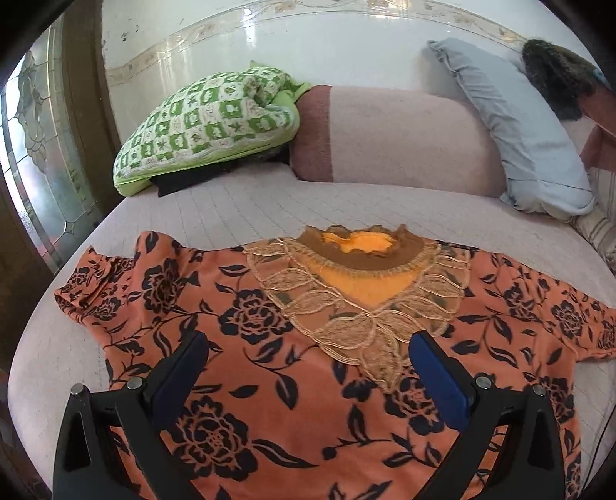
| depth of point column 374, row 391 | 13.7cm |
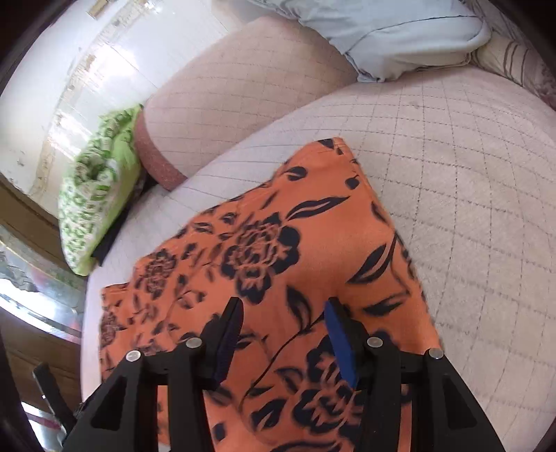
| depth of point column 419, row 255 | 13.4cm |
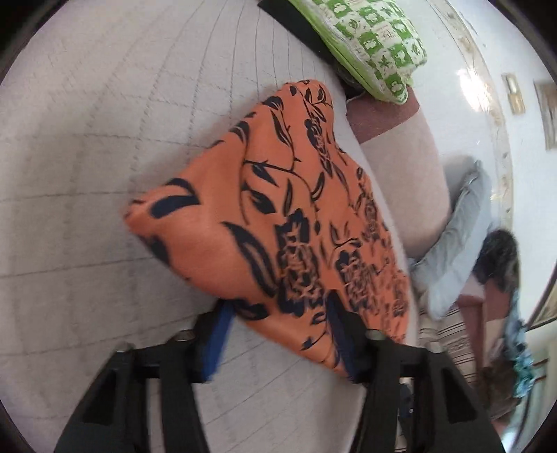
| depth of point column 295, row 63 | 26.1cm |
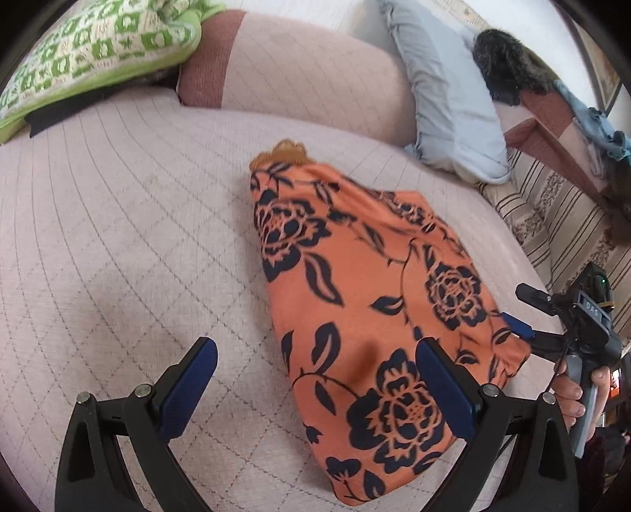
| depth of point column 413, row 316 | 15.4cm |
